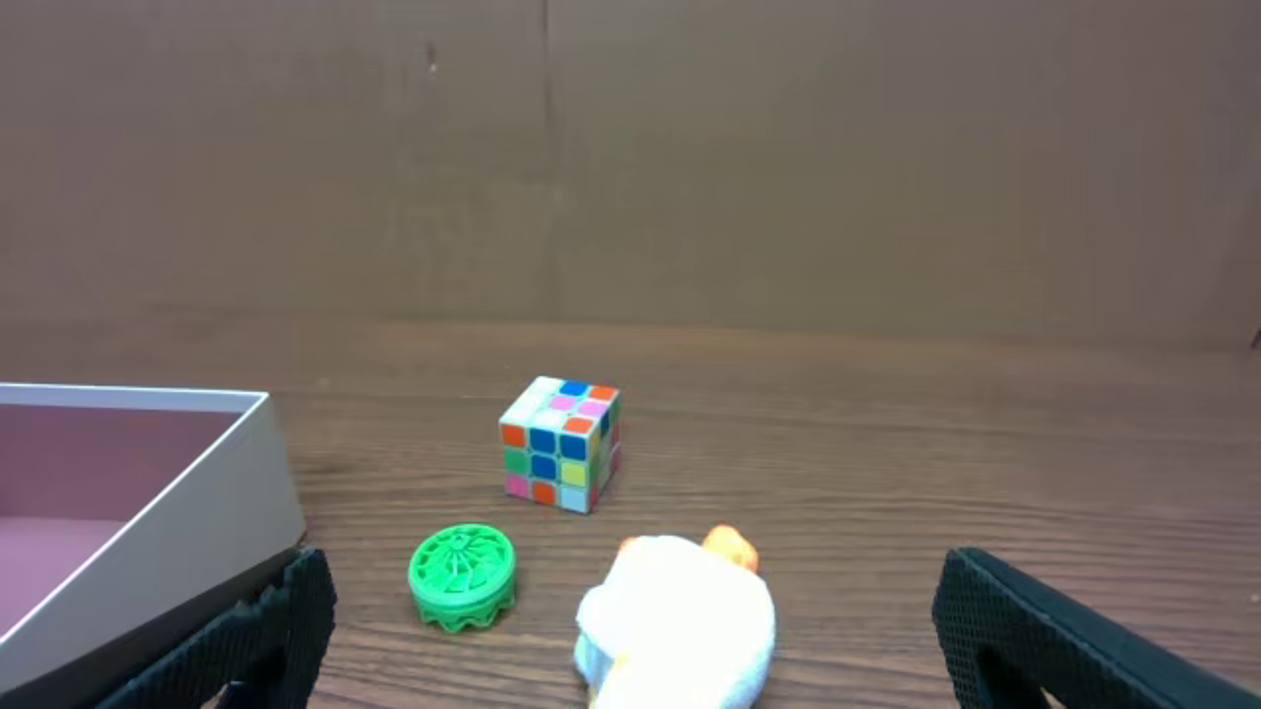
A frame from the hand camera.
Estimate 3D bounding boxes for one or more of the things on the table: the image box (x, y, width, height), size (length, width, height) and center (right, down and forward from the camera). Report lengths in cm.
1. green plastic toy: [408, 524, 108, 108], [4.9, 4.9, 2.4], [-8.3, 11.5, 31.9] cm

